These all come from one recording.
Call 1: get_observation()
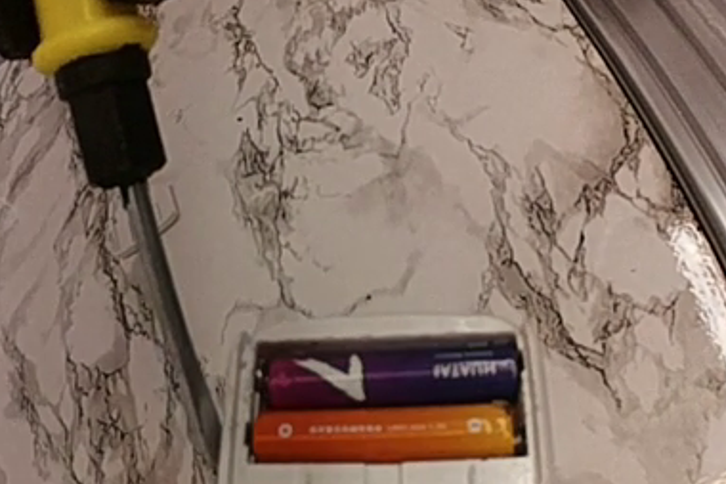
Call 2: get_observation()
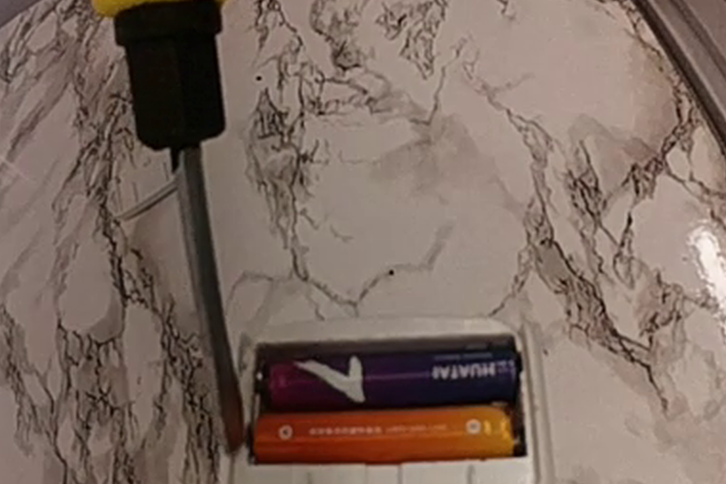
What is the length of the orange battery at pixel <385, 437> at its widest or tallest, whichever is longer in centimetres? It measures roughly 4 centimetres.
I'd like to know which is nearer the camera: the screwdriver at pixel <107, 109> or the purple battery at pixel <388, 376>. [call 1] the screwdriver
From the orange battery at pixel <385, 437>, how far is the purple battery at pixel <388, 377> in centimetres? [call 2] ~1 centimetre
